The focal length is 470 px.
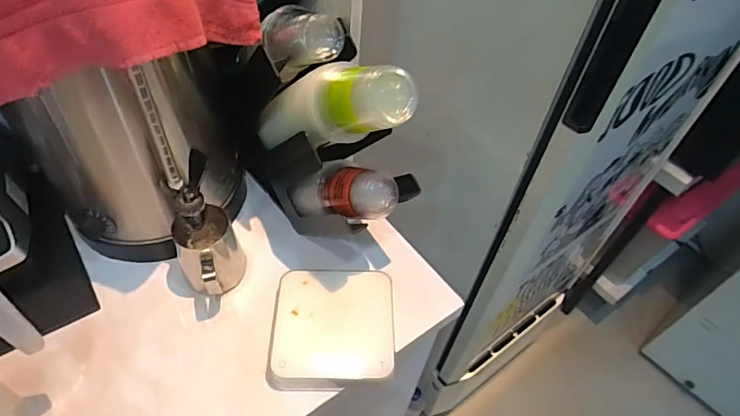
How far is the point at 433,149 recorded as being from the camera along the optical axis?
83.5 centimetres

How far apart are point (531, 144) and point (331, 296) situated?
351 mm

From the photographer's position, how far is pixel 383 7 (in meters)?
0.808

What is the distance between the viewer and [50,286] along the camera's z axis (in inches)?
25.38

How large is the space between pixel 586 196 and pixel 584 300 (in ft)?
3.718

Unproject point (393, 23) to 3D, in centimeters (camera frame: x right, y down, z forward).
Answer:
(4.1, -31.9, 80.7)

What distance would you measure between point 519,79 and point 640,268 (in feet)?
4.458

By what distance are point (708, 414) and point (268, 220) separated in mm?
1676

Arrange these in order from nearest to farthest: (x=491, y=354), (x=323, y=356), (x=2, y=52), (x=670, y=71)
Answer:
(x=2, y=52) < (x=323, y=356) < (x=670, y=71) < (x=491, y=354)

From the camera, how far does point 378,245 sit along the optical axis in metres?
0.751

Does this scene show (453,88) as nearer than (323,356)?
No

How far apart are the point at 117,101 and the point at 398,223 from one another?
561mm

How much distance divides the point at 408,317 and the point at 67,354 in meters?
0.459

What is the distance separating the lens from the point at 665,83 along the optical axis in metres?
0.706

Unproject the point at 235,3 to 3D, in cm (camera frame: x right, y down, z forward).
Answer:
(-14.9, -22.6, 51.6)

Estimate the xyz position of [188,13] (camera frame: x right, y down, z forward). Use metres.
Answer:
(-0.175, -0.187, 0.450)

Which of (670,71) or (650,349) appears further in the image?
(650,349)

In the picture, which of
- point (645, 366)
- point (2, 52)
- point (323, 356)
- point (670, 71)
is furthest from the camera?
point (645, 366)

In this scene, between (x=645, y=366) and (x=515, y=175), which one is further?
(x=645, y=366)

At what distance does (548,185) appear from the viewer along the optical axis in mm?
656

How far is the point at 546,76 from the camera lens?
60.2cm

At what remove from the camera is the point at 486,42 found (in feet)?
2.240

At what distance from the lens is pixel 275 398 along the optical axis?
58.3cm
